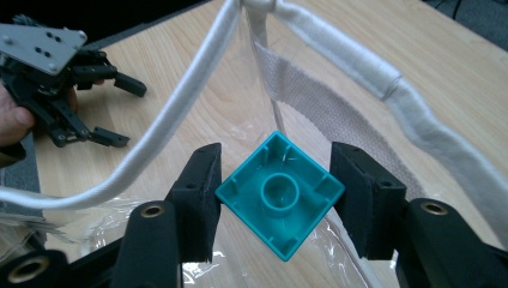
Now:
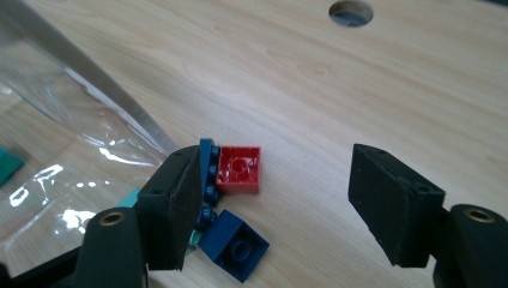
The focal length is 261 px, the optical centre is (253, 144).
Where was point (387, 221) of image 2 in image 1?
on the gripper
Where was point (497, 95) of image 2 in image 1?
out of view
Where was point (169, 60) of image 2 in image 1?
hidden
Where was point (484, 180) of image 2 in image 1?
out of view
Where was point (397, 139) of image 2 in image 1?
out of view
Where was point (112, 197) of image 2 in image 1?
out of view
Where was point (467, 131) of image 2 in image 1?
out of view
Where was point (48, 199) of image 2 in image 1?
out of view
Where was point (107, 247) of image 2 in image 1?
on the gripper
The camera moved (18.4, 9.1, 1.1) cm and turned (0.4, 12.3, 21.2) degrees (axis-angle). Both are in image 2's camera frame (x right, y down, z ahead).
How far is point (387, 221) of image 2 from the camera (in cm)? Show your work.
In image 1: it moves with the camera, so can't triangulate
Estimated depth ~ 7.9 cm
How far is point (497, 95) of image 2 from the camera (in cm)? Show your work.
In image 1: out of view, so can't triangulate
Estimated depth ~ 23.1 cm
